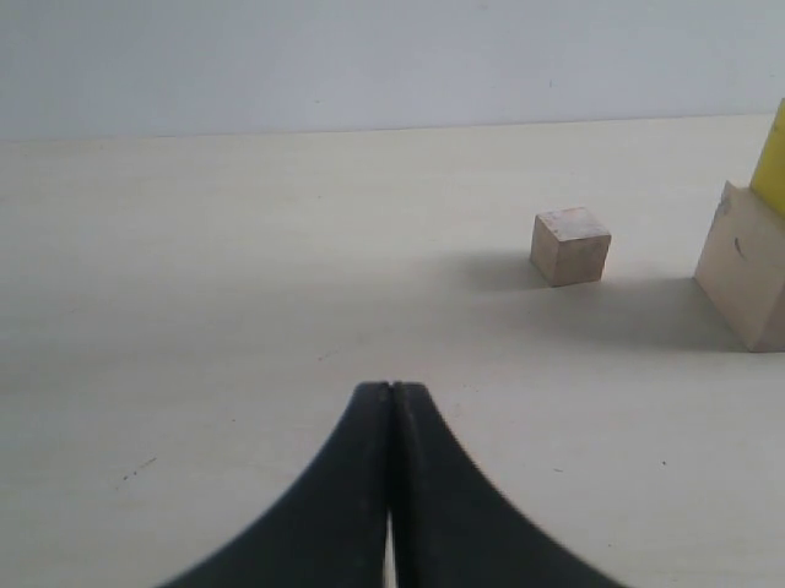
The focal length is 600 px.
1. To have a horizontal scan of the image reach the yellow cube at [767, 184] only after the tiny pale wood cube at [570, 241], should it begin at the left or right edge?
left
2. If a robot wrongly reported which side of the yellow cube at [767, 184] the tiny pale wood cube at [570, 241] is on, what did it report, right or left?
right
